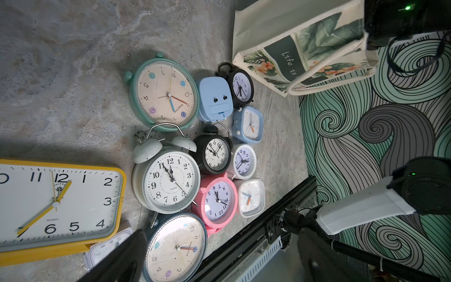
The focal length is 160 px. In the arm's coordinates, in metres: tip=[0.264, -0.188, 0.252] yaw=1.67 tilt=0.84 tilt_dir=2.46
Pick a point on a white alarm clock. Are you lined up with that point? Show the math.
White alarm clock: at (166, 174)
Where the gripper would land, going straight down: (146, 188)
Error right in the picture: about 0.034 m
Error up in the picture: about 0.017 m
Picture right, in the arm's axes = (cos(yaw), sin(yaw)) = (cos(1.67), sin(1.67)) = (-0.099, 0.995)
Picture up, in the arm's axes = (-sin(yaw), cos(yaw)) = (-0.995, -0.099)
Move = error right * picture right + error up * picture up = 0.034 * (-0.099, 0.995) + 0.017 * (-0.995, -0.099) = (-0.020, 0.032) m
Goal = tip + move = (0.264, -0.188) + (-0.020, 0.032) = (0.244, -0.156) m
Length of the move = sqrt((-0.020)^2 + 0.032^2) = 0.038 m
Lined up (within 0.02 m)? 0.038 >= 0.02, so no
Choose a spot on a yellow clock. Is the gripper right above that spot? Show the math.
Yellow clock: at (61, 201)
Where the gripper would land, going straight down: (146, 188)
Error right in the picture: about -0.096 m
Error up in the picture: about -0.008 m
Picture right, in the arm's axes = (cos(yaw), sin(yaw)) = (cos(1.67), sin(1.67)) = (-0.099, 0.995)
Picture up, in the arm's axes = (-sin(yaw), cos(yaw)) = (-0.995, -0.099)
Move = error right * picture right + error up * picture up = -0.096 * (-0.099, 0.995) + (-0.008) * (-0.995, -0.099) = (0.017, -0.095) m
Goal = tip + move = (0.264, -0.188) + (0.017, -0.095) = (0.281, -0.283) m
Length of the move = sqrt(0.017^2 + (-0.095)^2) = 0.097 m
Lined up (within 0.02 m)? 0.097 >= 0.02, so no
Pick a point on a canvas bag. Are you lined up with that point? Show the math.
Canvas bag: at (299, 41)
Where the gripper would land, going straight down: (146, 188)
Error right in the picture: about 0.264 m
Error up in the picture: about 0.271 m
Picture right, in the arm's axes = (cos(yaw), sin(yaw)) = (cos(1.67), sin(1.67)) = (-0.099, 0.995)
Picture up, in the arm's axes = (-sin(yaw), cos(yaw)) = (-0.995, -0.099)
Move = error right * picture right + error up * picture up = 0.264 * (-0.099, 0.995) + 0.271 * (-0.995, -0.099) = (-0.296, 0.236) m
Goal = tip + move = (0.264, -0.188) + (-0.296, 0.236) = (-0.032, 0.048) m
Length of the move = sqrt((-0.296)^2 + 0.236^2) = 0.379 m
Lined up (within 0.02 m)? 0.379 >= 0.02, so no
